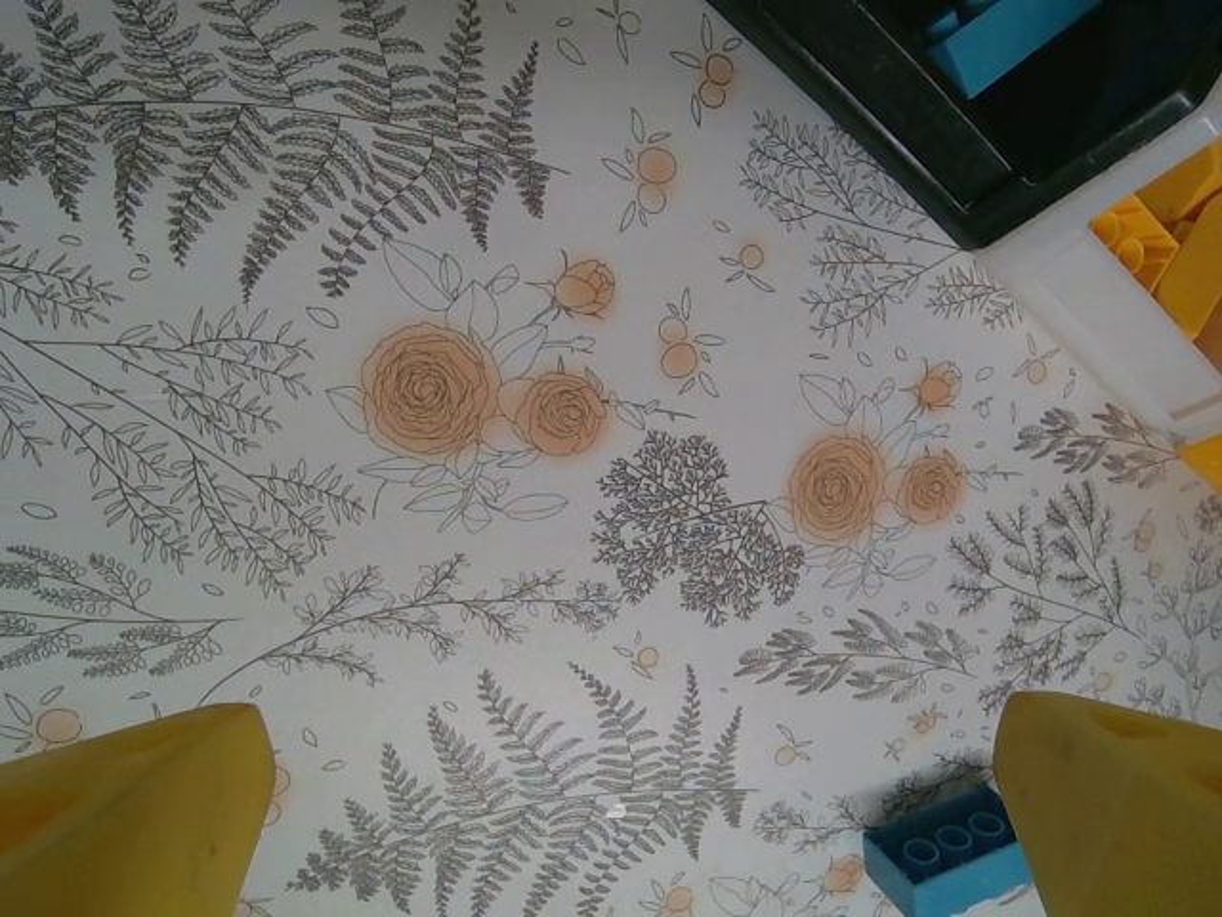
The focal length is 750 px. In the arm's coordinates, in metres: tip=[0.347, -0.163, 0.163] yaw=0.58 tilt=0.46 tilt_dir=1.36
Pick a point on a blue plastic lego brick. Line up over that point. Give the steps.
Blue plastic lego brick: pixel (948, 858)
Spot straight below the gripper: (471, 513)
Offset right in the image: about 0.172 m
Offset up in the image: about -0.146 m
Image right, in the arm's axes = (cos(yaw), sin(yaw)) = (cos(0.58), sin(0.58)) = (0.836, 0.548)
Image up, in the arm's axes = (-sin(yaw), cos(yaw)) = (-0.548, 0.836)
Move = offset right * image right + offset up * image up = 0.172 * (0.836, 0.548) + (-0.146) * (-0.548, 0.836) = (0.224, -0.028) m
Goal = tip + move = (0.347, -0.163) + (0.224, -0.028) = (0.571, -0.191) m
Distance to move = sqrt(0.224^2 + (-0.028)^2) = 0.226 m
Lined up before moving (within 0.02 m)? 0.226 >= 0.02, so no
